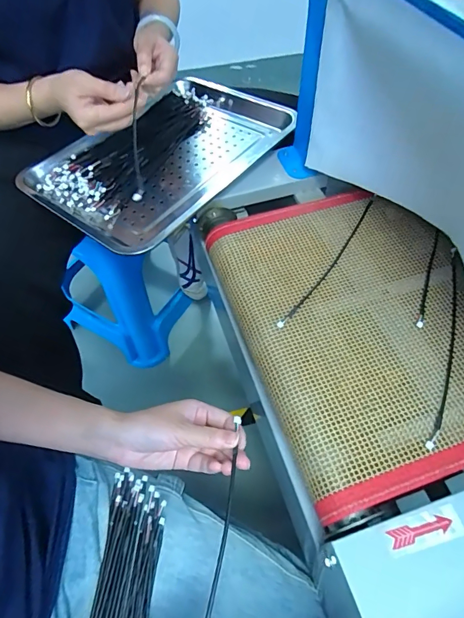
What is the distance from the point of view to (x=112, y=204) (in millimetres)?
600

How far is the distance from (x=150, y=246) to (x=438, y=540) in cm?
42.9

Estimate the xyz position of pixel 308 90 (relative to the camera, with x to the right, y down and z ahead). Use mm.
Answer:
(112, -321, 589)

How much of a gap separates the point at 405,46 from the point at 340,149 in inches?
6.62

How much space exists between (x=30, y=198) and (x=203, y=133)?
0.303m

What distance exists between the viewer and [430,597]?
0.321m

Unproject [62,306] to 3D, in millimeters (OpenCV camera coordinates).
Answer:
(-261, -4, 617)

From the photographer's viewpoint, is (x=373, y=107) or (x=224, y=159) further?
(x=224, y=159)

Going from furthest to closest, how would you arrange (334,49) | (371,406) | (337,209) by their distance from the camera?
(337,209)
(334,49)
(371,406)

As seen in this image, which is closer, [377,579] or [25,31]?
[377,579]

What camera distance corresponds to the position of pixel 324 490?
15.16 inches

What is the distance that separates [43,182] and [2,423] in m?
0.412

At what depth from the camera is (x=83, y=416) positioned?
368 millimetres

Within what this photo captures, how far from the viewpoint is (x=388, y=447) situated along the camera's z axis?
1.310 feet

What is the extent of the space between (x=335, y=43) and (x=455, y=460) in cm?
48.2

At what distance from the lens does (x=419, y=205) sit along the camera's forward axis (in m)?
0.490

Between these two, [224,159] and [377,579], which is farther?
[224,159]

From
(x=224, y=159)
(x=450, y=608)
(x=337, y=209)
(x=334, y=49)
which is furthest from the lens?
(x=224, y=159)

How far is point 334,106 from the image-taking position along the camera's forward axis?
1.706ft

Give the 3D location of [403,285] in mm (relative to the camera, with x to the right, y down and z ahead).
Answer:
(217, -30, 508)

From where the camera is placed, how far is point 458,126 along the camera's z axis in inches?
14.22

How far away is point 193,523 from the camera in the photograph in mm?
458

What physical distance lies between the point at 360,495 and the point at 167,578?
8.59 inches
